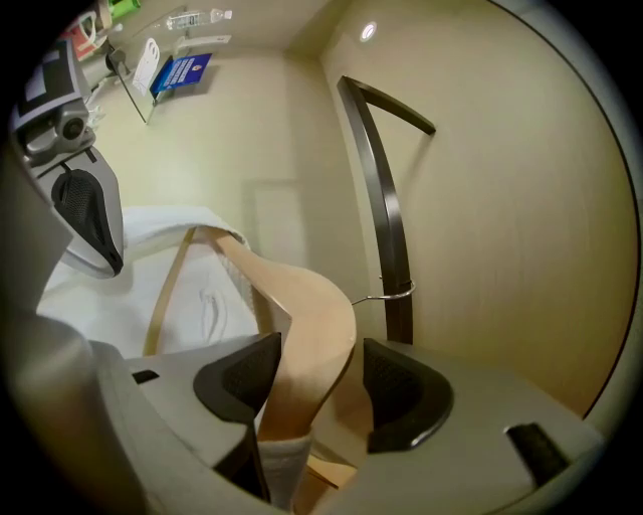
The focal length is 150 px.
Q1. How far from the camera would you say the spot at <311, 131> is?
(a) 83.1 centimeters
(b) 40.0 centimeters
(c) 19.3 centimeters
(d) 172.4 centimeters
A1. (b) 40.0 centimeters

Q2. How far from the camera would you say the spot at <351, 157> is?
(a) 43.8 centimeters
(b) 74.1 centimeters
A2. (a) 43.8 centimeters

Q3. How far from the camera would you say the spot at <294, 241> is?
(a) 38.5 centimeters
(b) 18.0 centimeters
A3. (a) 38.5 centimeters

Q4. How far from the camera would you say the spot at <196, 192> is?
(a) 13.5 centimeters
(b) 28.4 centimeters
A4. (b) 28.4 centimeters

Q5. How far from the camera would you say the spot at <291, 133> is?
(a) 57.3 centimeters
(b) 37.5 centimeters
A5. (b) 37.5 centimeters

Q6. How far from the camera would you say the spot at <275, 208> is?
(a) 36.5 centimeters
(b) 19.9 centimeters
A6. (a) 36.5 centimeters

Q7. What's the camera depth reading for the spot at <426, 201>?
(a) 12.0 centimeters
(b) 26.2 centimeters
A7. (b) 26.2 centimeters

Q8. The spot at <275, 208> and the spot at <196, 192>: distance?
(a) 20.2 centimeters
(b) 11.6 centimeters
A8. (a) 20.2 centimeters

